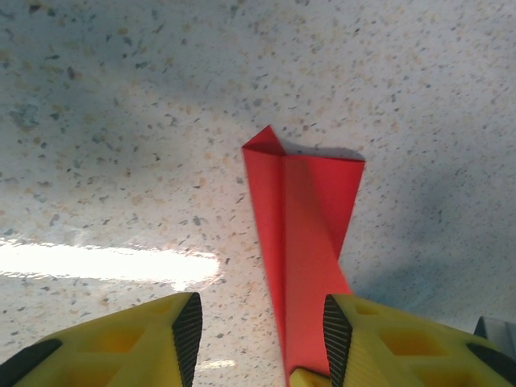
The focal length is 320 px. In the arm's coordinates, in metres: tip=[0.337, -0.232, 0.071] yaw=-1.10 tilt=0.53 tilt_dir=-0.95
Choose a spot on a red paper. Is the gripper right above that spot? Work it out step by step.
Red paper: pixel (303, 195)
Spot straight below the gripper: (195, 224)
Error right in the picture: about 0.057 m
Error up in the picture: about 0.004 m
Picture right, in the arm's axes = (cos(yaw), sin(yaw)) = (cos(-1.10), sin(-1.10)) = (0.454, -0.891)
Picture up, in the arm's axes = (-sin(yaw), cos(yaw)) = (0.891, 0.454)
Move = error right * picture right + error up * picture up = 0.057 * (0.454, -0.891) + 0.004 * (0.891, 0.454) = (0.029, -0.049) m
New position = tip + move = (0.337, -0.232) + (0.029, -0.049) = (0.366, -0.281) m
Distance to move = sqrt(0.029^2 + (-0.049)^2) = 0.057 m
Lined up (within 0.02 m)? 0.057 >= 0.02, so no
